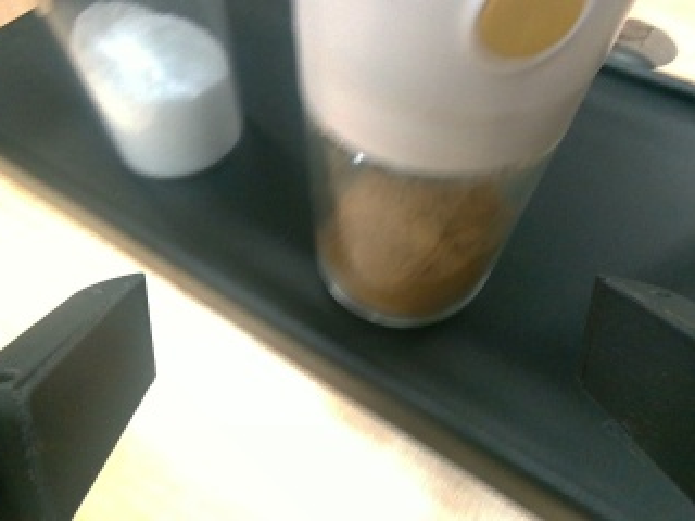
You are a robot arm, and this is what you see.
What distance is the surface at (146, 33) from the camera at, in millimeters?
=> 137
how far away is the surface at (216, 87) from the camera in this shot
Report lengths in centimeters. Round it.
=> 16
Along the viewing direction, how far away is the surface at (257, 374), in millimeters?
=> 135
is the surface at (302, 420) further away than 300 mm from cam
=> No.
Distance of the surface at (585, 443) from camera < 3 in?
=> No.
